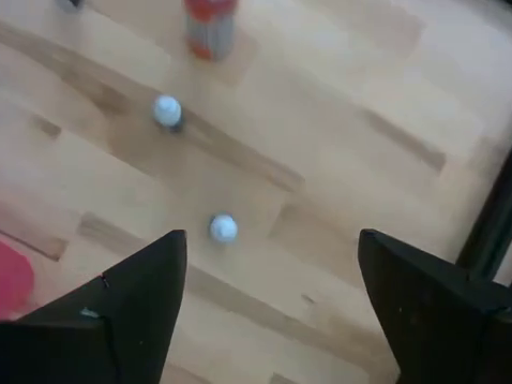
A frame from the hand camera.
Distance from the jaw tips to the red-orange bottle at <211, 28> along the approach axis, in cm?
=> 15.0 centimetres
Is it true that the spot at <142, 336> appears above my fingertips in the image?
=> no
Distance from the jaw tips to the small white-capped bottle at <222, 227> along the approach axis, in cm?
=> 14.0 centimetres
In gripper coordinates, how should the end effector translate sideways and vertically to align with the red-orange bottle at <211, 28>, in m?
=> 0.035 metres left / 0.076 metres up
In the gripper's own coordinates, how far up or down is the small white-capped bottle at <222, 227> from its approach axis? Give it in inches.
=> 2.4 inches down
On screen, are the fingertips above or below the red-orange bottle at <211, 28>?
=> below
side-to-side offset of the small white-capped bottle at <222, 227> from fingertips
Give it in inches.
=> 1.2 inches left
